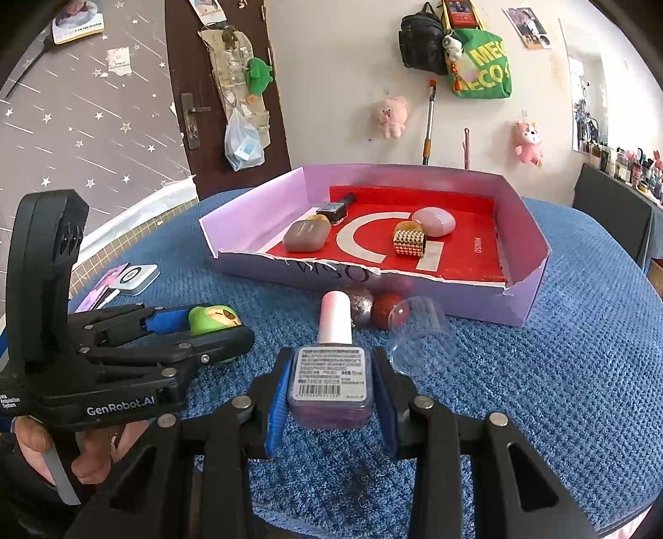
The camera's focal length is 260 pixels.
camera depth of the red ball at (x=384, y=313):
17 cm
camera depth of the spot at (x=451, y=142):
114 cm
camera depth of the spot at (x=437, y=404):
7 cm
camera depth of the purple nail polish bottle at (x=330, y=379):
10 cm
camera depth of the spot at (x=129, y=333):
14 cm
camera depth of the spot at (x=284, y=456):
11 cm
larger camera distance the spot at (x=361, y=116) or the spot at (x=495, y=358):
the spot at (x=361, y=116)
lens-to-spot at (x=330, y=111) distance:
129 cm
